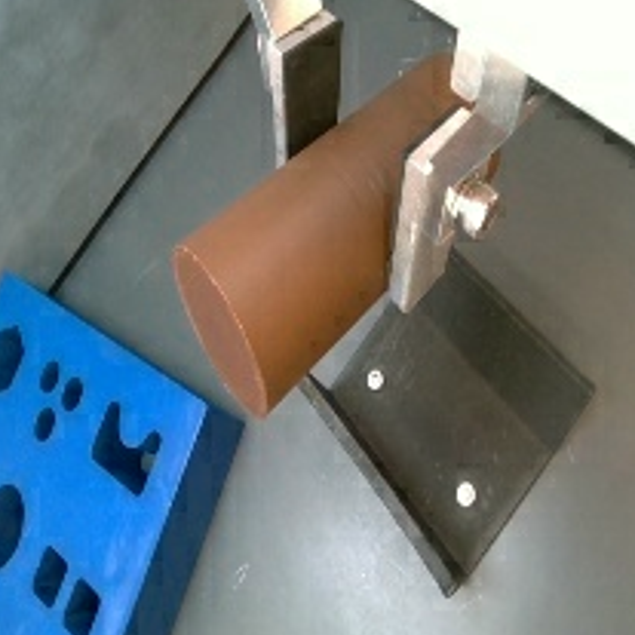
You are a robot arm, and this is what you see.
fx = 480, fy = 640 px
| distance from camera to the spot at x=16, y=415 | 0.354 metres |
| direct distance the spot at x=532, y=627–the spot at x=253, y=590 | 0.168 metres |
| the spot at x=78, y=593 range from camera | 0.305 metres |
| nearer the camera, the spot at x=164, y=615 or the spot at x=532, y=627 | the spot at x=532, y=627 |
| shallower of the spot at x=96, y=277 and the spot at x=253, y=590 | the spot at x=253, y=590 |
